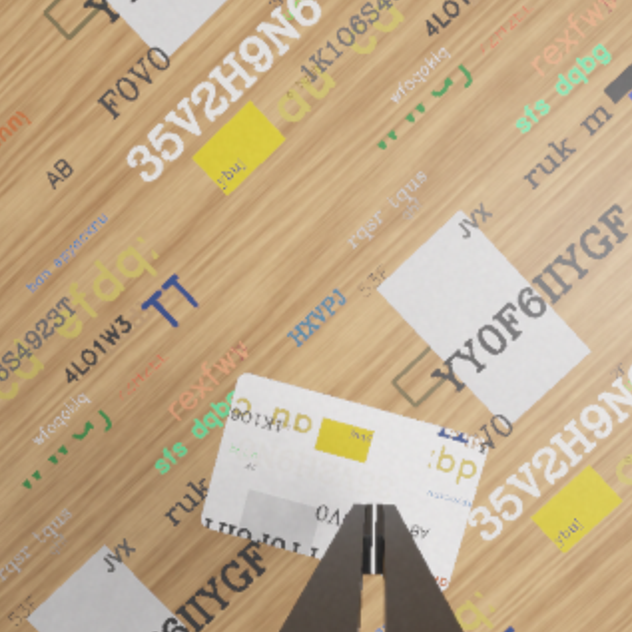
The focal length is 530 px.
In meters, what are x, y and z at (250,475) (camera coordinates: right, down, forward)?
(-0.021, 0.053, 0.179)

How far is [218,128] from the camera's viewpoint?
0.181 m

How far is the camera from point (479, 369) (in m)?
0.171

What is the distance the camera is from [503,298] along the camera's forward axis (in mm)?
170

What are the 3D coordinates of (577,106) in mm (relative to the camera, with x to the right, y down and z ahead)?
(85, -67, 167)

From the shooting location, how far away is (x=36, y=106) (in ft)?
0.615

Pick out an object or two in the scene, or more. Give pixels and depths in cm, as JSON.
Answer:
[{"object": "card", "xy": [333, 465], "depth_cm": 17.6}]

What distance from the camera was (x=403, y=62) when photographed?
174 mm

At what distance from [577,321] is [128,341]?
14.8 centimetres

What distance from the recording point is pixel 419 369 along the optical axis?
17.3cm

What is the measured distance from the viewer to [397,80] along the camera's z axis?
0.571 ft

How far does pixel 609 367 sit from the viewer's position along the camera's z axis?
166mm
